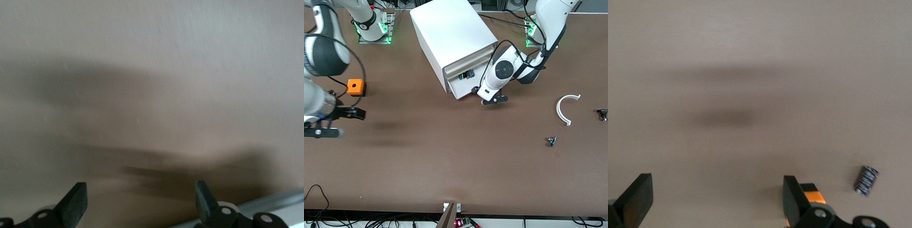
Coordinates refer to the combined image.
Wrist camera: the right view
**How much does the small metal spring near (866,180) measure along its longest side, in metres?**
~0.066 metres

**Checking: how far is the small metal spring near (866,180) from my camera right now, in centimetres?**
~48.7 centimetres

